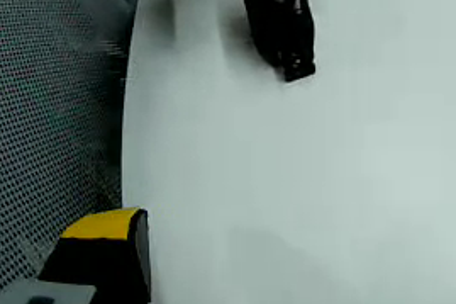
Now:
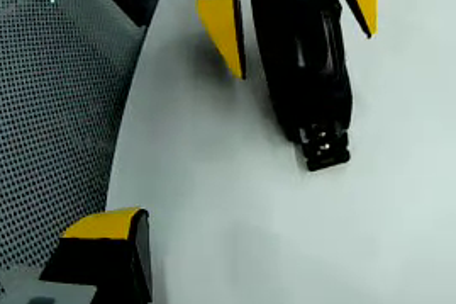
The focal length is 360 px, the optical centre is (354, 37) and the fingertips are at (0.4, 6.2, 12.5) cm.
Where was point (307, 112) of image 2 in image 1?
[282, 40]
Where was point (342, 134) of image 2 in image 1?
[309, 55]
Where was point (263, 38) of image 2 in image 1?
out of view
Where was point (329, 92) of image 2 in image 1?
[299, 22]
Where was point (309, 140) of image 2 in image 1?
[285, 58]
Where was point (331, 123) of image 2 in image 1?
[300, 47]
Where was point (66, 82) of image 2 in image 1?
[65, 61]
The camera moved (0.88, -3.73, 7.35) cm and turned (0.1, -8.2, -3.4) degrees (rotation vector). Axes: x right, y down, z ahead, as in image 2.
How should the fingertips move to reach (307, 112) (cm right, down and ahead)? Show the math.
Same point in image 1: (282, 40)
Lens distortion: small
Without the rotation = (282, 40) rotated by (-0.1, 8.2, 3.4) degrees = (334, 38)
Disparity in y = 38 - 112 = -74 px
Pixels from centre = 38 - 37 = 1 px
Depth = (focal length * move down - pixels from centre * move ahead) / disparity = (360 * (-3.73) - 1 * 7.35) / (-74) = (-1342.8 - 7.35) / (-74) = -1350.15 / (-74) = 18.2 cm
Right of the camera = (x - centre x) * depth / focal length = (307 - 354) * 18.2 / 360 = -2.4 cm
Down from the camera = (y - centre y) * depth / focal length = (112 - 37) * 18.2 / 360 = 3.8 cm
From the fingertips = (right, down, depth) - fingertips = (-2.4, 3.8, 18.2) - (0.4, 6.2, 12.5) = (-2.8, -2.4, 5.7) cm
Would closing now pinch that exact spot? no
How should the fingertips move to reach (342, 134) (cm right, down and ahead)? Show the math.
Same point in image 1: (309, 55)
Lens distortion: small
Without the rotation = (309, 55) rotated by (-0.1, 8.2, 3.4) degrees = (360, 54)
Disparity in y = 54 - 134 = -80 px
Pixels from centre = 54 - 37 = 17 px
Depth = (focal length * move down - pixels from centre * move ahead) / disparity = (360 * (-3.73) - 17 * 7.35) / (-80) = (-1342.8 - 124.95) / (-80) = -1467.75 / (-80) = 18.3 cm
Right of the camera ≈ -0.6 cm
Down from the camera ≈ 5.1 cm
From the fingertips = (right, down, depth) - fingertips = (-0.6, 5.1, 18.3) - (0.4, 6.2, 12.5) = (-1.0, -1.1, 5.8) cm
Would closing now pinch that exact spot? no
